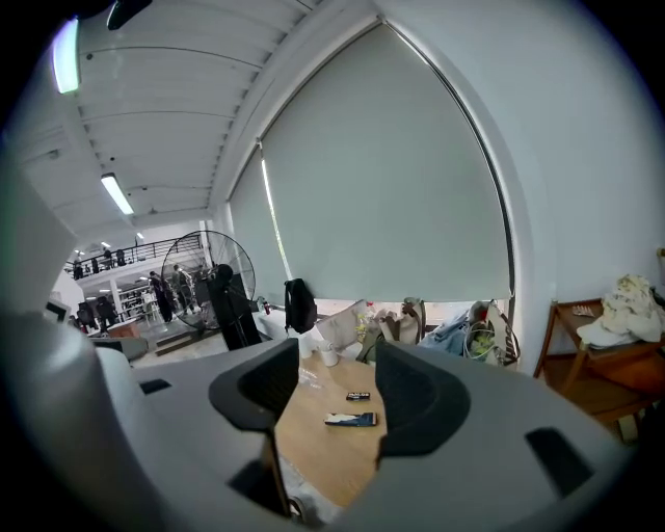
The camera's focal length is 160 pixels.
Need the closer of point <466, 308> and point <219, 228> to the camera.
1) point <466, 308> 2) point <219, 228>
1

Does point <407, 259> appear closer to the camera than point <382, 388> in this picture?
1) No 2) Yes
1

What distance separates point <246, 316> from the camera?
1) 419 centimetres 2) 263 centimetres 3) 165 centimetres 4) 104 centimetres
3

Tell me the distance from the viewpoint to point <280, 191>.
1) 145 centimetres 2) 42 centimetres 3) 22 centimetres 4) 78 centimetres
1

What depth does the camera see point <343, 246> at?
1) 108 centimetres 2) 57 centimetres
1

